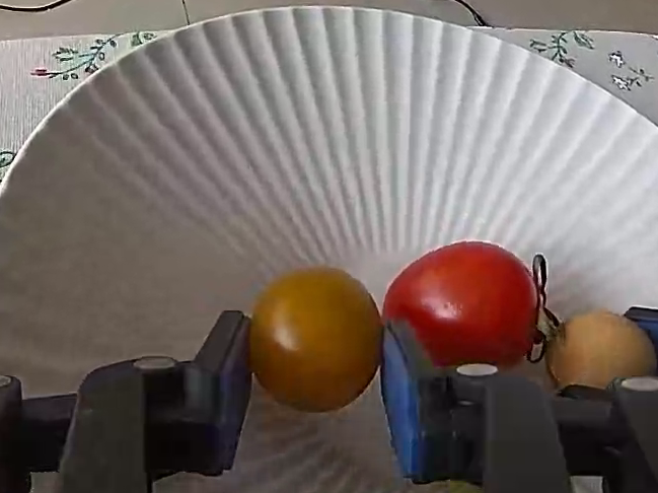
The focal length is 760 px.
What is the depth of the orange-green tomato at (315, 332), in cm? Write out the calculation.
True span: about 2.9 cm
Endpoints: (315, 268), (315, 412)
Span in the image = 412 - 268 = 144 px
Depth = focal length * true span / span in the image = 760 * 2.9 / 144 = 15.3 cm
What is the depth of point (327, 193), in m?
0.211
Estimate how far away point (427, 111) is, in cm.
22.9
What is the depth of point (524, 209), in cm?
22.1
